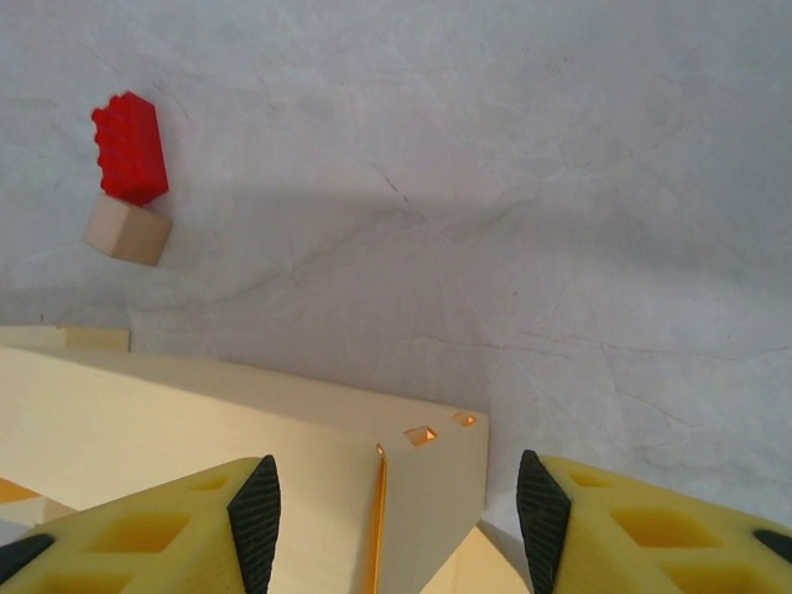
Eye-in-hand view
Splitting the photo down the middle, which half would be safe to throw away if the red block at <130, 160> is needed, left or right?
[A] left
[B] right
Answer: B
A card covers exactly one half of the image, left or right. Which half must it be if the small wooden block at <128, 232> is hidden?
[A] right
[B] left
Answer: B
